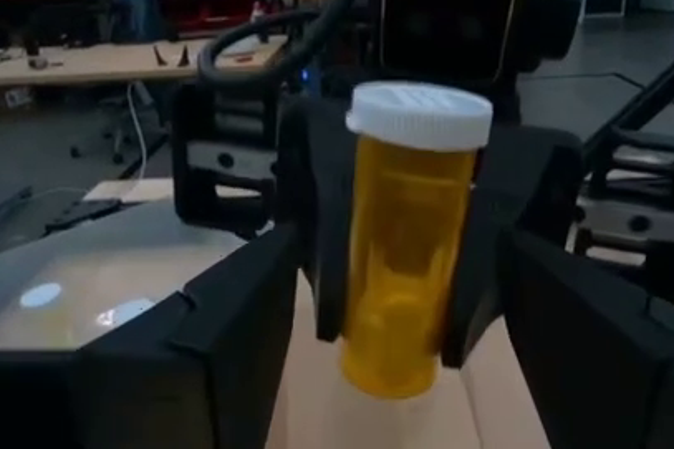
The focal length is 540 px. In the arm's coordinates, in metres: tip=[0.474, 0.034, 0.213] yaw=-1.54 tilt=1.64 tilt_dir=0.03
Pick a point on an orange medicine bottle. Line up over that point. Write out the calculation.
Orange medicine bottle: at (418, 123)
Going straight down, the gripper lands: below the image
Error right in the image ≈ 0.002 m
Error up in the image ≈ -0.012 m (as if seen from straight overhead; perspective puts the point's pixel above the landing spot)
Image right, in the arm's axes = (cos(yaw), sin(yaw)) = (cos(-1.54), sin(-1.54)) = (0.031, -1.000)
Image up, in the arm's axes = (-sin(yaw), cos(yaw)) = (1.000, 0.031)
Move = error right · image right + error up · image up = 0.002 · (0.031, -1.000) + (-0.012) · (1.000, 0.031) = (-0.012, -0.002) m
New position = tip + move = (0.474, 0.034) + (-0.012, -0.002) = (0.462, 0.032) m
Distance to move = √((-0.012)² + (-0.002)²) = 0.012 m
Lined up before the move (within 0.02 m)? 0.012 < 0.02, so yes
